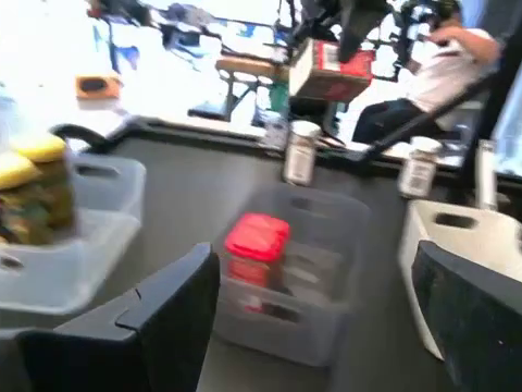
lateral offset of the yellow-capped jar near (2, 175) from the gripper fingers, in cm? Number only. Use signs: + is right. -26.7
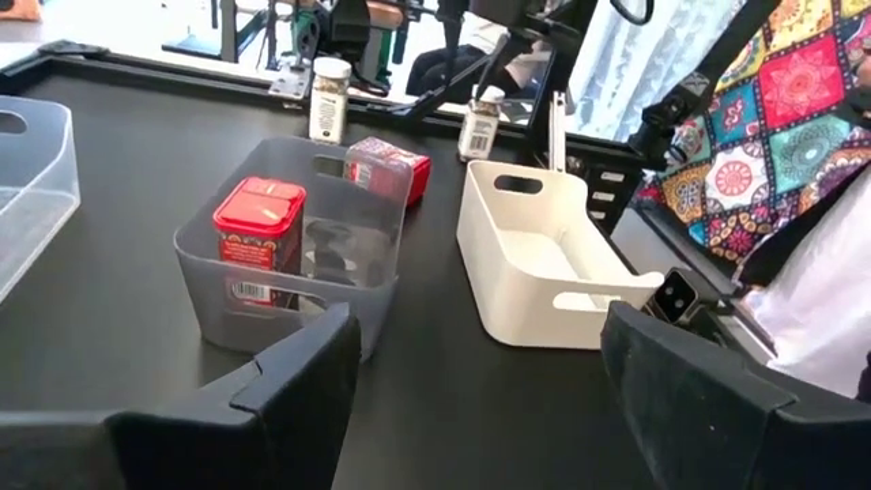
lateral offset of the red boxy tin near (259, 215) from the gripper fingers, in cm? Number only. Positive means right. -12.8
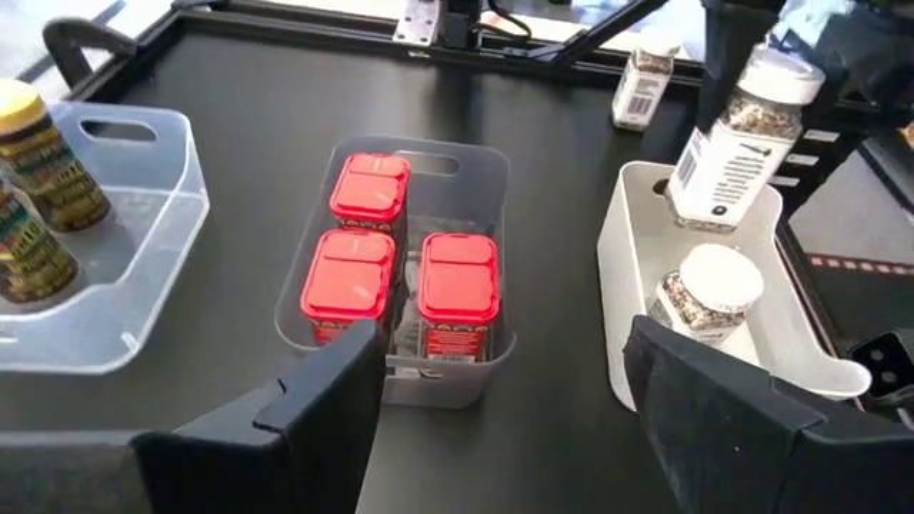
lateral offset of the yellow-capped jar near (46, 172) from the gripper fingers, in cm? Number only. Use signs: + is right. -31.2
